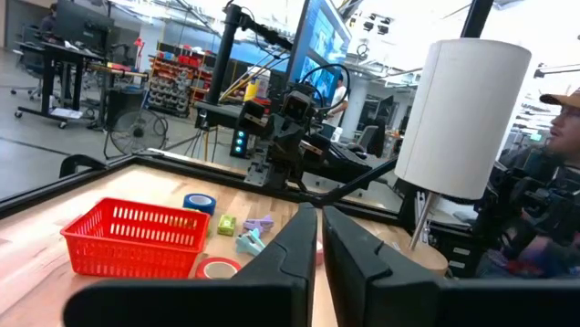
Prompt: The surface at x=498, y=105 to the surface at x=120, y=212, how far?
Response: 579 millimetres.

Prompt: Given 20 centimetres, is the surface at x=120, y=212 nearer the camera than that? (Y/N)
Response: N.

